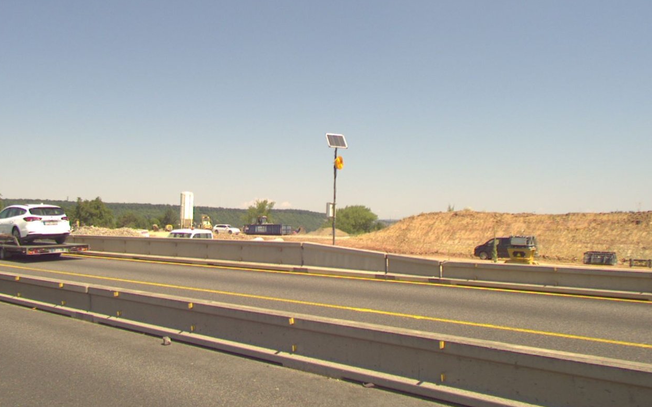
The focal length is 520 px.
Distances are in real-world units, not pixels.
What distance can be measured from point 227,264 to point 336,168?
4.26 metres

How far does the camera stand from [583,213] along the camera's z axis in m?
53.2

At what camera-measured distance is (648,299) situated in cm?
952

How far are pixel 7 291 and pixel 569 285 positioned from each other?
10189mm

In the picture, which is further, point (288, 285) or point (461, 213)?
point (461, 213)

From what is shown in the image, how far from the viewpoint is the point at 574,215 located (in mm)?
53449

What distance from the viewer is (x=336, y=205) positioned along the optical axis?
1427 cm

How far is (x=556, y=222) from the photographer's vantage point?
5358 cm

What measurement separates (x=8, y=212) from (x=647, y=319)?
63.2 feet

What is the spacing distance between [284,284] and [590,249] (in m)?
43.9

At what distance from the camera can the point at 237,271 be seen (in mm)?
14339

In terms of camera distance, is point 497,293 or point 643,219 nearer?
point 497,293

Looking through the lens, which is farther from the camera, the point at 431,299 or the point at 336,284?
the point at 336,284

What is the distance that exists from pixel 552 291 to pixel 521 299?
140 cm

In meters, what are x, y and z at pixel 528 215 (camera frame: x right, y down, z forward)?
(20.53, 1.21, 56.40)

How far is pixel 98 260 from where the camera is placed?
1781 centimetres

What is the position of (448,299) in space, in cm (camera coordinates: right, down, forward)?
(213, 164, 947)

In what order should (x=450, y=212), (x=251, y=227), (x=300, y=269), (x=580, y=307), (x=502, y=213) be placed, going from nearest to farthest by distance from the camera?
(x=580, y=307)
(x=300, y=269)
(x=502, y=213)
(x=450, y=212)
(x=251, y=227)

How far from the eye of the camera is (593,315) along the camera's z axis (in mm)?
8199

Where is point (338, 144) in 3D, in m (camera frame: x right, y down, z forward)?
(0.32, -1.54, 14.22)

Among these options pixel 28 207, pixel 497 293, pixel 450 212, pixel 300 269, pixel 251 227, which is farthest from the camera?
pixel 251 227

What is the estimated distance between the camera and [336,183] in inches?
560

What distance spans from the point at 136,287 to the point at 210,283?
1626 mm
